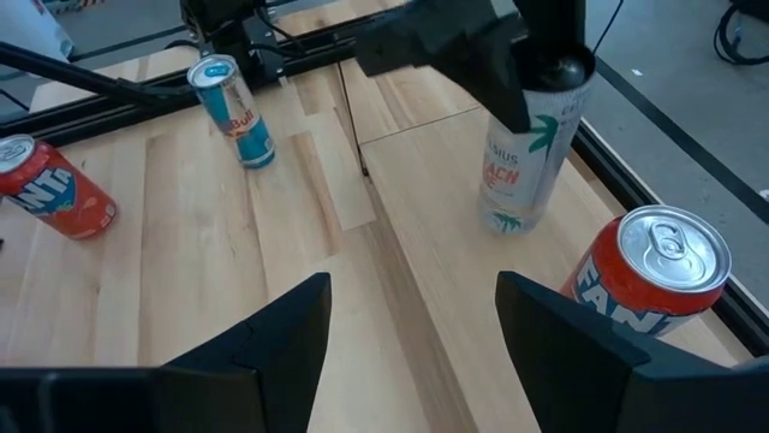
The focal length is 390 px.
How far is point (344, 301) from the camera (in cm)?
39.3
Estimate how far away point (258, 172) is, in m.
0.506
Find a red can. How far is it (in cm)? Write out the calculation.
Pixel: (43, 184)
Endpoints: (34, 214), (68, 161)
Apparent size = √((68 − 34)² + (214 − 161)²) = 63 px
Actual size ≈ 6.5 cm
Depth = focal length × actual size / apparent size = 390 × 6.5 / 63 = 40.2 cm
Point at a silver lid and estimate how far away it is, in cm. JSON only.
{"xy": [674, 248], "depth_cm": 21.0}
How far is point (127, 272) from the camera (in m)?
0.441
